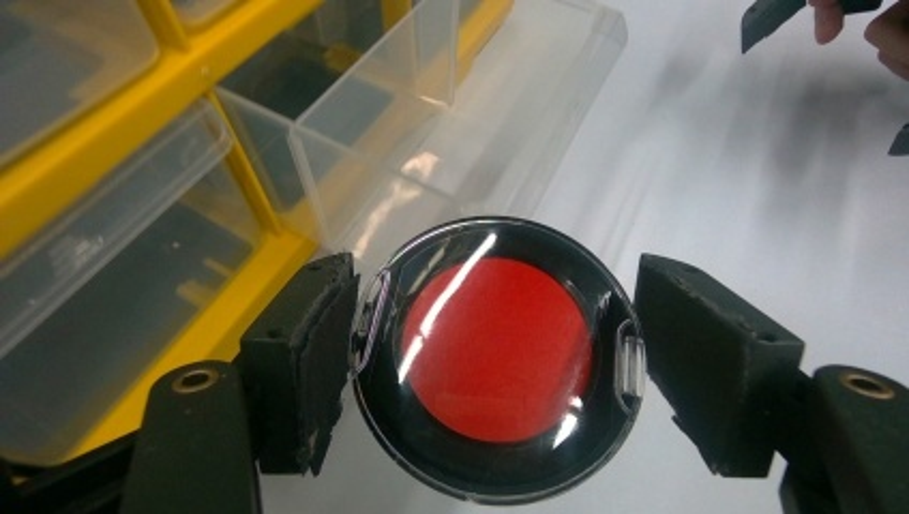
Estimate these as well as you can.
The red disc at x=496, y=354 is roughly 0.03 m across.
